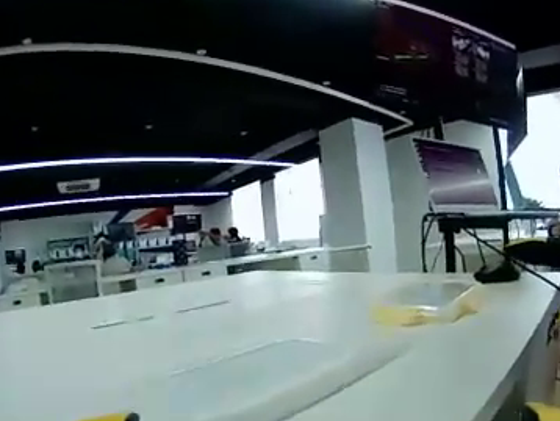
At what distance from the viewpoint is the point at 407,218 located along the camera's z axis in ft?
15.779

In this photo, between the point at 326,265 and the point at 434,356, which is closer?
the point at 434,356

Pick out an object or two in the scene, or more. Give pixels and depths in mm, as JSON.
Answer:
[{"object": "tabletop", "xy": [287, 403], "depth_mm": 202}]

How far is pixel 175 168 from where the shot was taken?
5696 millimetres

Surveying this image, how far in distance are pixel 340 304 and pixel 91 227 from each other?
5863 millimetres

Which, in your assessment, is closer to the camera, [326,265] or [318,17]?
[318,17]

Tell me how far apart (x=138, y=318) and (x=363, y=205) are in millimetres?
4200

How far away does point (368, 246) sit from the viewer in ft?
13.938

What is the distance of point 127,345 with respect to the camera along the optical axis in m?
0.396

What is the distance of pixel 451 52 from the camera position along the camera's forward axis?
86.7 cm

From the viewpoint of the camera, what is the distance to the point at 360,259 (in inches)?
171.73

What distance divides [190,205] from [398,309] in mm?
5986

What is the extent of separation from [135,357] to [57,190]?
6.234m

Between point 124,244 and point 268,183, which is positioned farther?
point 268,183

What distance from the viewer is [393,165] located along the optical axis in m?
5.014

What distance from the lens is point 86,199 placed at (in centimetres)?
536.8

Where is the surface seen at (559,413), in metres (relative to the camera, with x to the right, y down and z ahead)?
(0.084, 0.059, 0.058)

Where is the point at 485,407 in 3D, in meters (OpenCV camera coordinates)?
(0.124, 0.118, 0.145)
